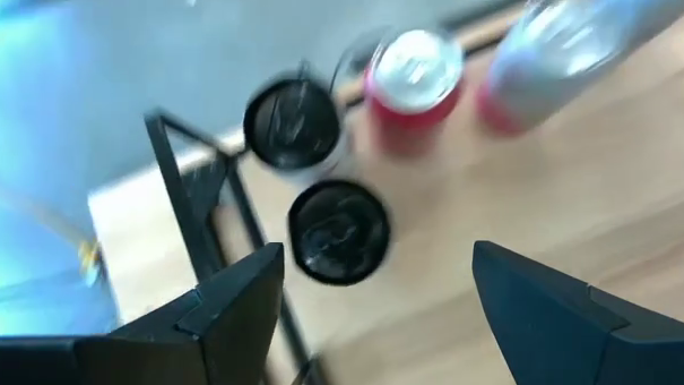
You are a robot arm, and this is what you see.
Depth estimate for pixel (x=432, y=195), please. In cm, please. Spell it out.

thirty-three centimetres

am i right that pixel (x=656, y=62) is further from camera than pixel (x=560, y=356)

yes

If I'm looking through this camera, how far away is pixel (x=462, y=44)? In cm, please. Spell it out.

thirty-eight centimetres

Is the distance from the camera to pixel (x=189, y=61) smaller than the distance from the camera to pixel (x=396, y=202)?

no

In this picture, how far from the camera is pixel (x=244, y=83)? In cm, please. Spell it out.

one hundred thirty-three centimetres

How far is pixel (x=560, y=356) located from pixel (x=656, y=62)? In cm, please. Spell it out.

thirty-eight centimetres

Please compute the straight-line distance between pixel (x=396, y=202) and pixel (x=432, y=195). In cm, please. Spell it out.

three centimetres

